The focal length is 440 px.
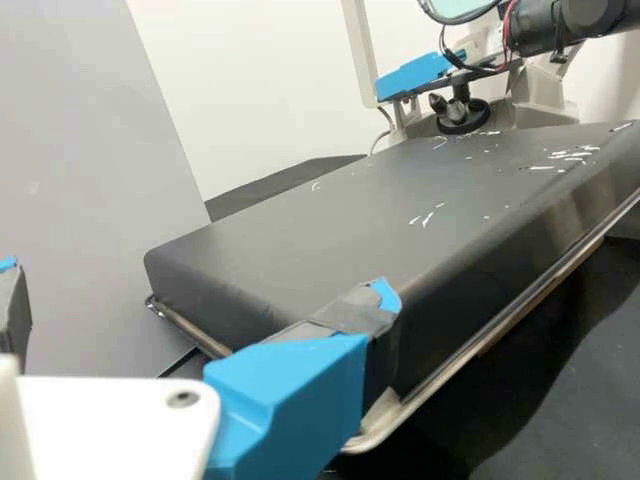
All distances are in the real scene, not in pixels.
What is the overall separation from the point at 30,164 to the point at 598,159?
427 millimetres

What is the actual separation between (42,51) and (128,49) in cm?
7.6

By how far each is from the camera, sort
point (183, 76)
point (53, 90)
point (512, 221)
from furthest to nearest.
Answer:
point (183, 76) → point (53, 90) → point (512, 221)

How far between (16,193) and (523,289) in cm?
38.4

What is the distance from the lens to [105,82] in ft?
1.38

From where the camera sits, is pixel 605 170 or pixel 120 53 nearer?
pixel 605 170

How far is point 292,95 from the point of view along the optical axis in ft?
4.88

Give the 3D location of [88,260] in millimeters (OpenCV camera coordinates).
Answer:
(-208, 17, 411)

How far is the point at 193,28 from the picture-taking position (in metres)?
1.27

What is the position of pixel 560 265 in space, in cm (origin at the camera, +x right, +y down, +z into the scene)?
(13.2, 1.3, 24.6)

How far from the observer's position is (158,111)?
1.491 feet

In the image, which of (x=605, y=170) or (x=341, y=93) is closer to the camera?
(x=605, y=170)

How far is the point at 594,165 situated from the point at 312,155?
51.40 inches

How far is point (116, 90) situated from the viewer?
1.399 feet

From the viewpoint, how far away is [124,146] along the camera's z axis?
432mm

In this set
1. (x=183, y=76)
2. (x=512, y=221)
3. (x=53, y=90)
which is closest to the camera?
(x=512, y=221)

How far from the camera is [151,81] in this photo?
1.478ft

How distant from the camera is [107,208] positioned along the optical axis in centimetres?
42.1

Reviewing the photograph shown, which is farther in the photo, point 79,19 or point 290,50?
point 290,50

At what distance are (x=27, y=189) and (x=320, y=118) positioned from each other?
1212 millimetres

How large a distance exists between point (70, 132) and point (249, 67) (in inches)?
42.19

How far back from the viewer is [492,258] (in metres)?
0.21

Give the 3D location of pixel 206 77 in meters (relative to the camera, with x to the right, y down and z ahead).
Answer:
(-0.322, -0.476, 1.310)
